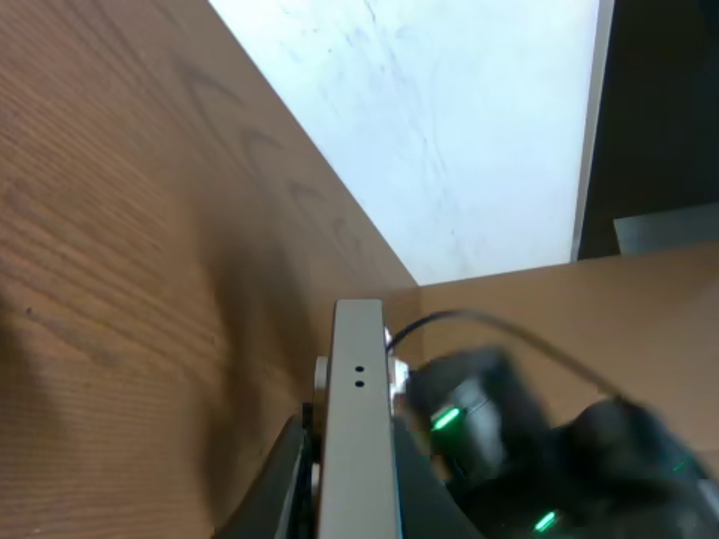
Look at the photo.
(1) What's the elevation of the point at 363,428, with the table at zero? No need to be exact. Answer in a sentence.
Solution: It's 209 mm up.
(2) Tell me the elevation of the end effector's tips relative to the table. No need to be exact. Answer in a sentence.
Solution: The tips are 203 mm up.
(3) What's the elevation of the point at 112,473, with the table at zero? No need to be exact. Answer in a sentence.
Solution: Its height is 0 mm.
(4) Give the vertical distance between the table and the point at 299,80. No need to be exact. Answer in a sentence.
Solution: It's 33 mm up.
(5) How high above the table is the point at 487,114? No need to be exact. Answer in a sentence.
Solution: It's 237 mm up.
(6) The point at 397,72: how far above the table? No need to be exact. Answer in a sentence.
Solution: Its height is 145 mm.
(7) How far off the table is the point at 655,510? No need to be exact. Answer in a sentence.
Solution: It's 285 mm up.
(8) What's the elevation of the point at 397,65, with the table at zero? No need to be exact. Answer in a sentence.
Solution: It's 148 mm up.
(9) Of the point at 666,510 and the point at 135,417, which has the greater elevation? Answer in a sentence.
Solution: It's the point at 666,510.
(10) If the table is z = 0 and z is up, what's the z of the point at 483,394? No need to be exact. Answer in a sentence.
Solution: It's 211 mm up.
